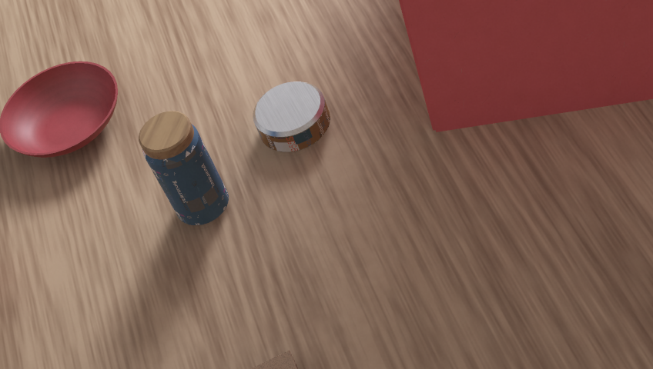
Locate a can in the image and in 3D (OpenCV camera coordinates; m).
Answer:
(291, 116), at (-0.040, -0.077, 1.305)

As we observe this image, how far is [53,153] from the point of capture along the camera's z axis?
1361mm

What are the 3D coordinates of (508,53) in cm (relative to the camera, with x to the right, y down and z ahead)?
(18.7, -13.5, 119.0)

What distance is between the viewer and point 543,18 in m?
1.152

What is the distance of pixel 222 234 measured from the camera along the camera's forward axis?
4.153ft

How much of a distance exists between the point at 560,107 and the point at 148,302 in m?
0.490

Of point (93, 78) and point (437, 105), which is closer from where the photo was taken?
point (437, 105)

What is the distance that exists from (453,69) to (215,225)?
312 millimetres

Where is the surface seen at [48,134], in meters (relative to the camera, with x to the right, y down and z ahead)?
(-0.344, -0.062, 1.432)

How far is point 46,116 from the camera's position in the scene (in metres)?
1.454

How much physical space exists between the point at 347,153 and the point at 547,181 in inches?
8.98

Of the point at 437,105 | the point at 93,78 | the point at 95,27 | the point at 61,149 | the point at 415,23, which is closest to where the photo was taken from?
the point at 415,23

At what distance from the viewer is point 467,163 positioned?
1245 millimetres

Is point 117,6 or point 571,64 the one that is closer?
point 571,64

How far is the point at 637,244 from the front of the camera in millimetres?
1129

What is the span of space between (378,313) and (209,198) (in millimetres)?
234

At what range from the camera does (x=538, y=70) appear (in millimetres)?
1208

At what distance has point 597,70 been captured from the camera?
120.7cm
